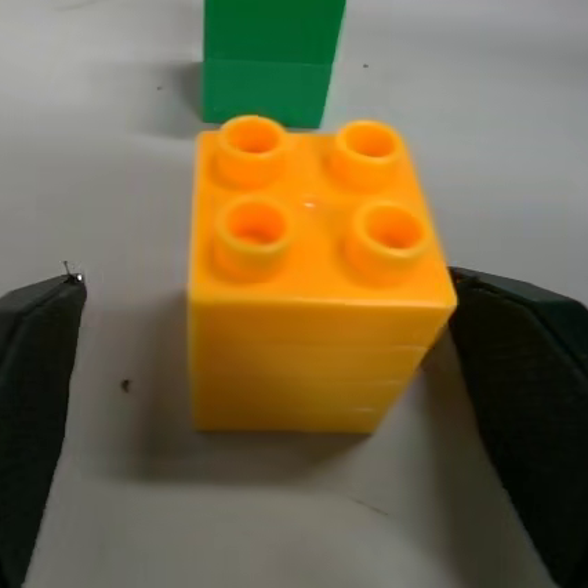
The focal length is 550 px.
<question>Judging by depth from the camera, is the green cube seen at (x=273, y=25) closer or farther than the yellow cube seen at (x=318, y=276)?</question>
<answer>farther</answer>
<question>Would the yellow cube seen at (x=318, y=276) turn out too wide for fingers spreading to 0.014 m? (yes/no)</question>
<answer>yes</answer>
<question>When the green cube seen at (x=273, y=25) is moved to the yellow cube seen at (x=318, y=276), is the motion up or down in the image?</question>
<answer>down</answer>
